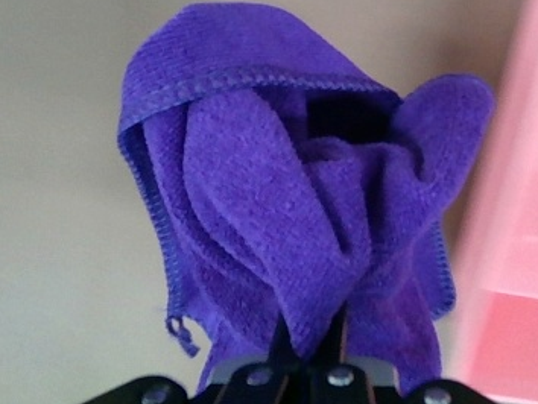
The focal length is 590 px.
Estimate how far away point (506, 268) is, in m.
0.456
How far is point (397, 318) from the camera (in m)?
0.224
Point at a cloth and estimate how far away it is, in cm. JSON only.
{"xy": [297, 184], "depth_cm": 18.5}
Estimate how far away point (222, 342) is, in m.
0.220
